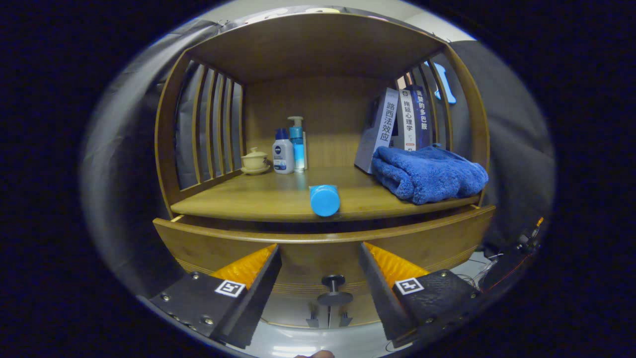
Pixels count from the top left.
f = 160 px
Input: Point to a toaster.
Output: The camera can't see the toaster from here.
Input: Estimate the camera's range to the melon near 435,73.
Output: There isn't a melon in this view.
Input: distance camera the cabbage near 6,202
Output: No cabbage in view, so I can't say.
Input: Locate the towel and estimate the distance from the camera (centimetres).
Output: 428,173, 17.0 centimeters
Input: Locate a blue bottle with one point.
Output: 325,200
